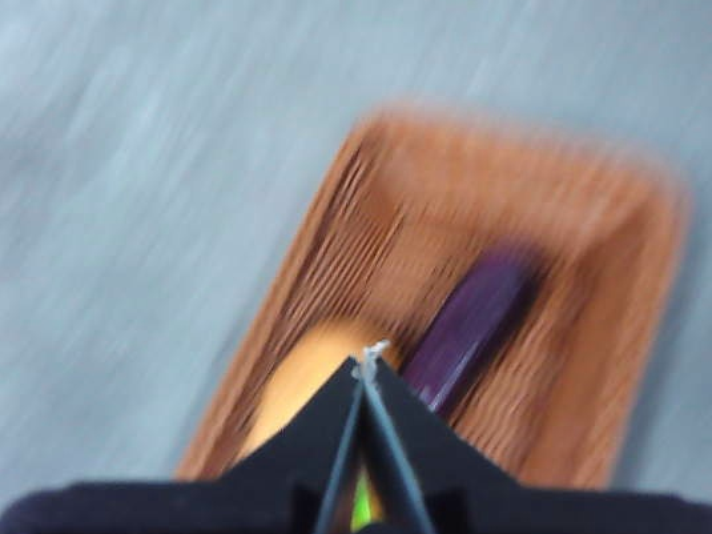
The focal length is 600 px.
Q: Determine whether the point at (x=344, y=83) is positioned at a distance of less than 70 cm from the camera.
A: Yes
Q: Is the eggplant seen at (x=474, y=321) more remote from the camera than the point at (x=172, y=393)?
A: No
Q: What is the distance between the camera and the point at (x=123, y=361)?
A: 42.1 cm
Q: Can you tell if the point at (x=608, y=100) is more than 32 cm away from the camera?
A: Yes
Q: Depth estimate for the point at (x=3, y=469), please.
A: 41.2 cm
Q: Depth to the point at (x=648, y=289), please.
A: 29.4 cm
